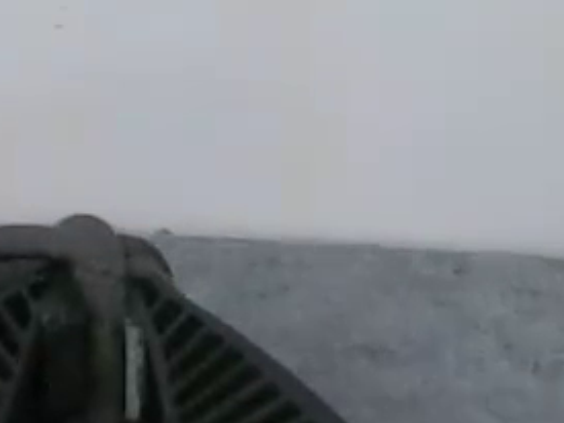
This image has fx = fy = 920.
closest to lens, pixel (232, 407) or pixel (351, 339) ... pixel (232, 407)
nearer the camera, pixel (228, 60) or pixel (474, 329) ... pixel (228, 60)
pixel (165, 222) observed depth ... 19.3 inches
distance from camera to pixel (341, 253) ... 19.7 inches
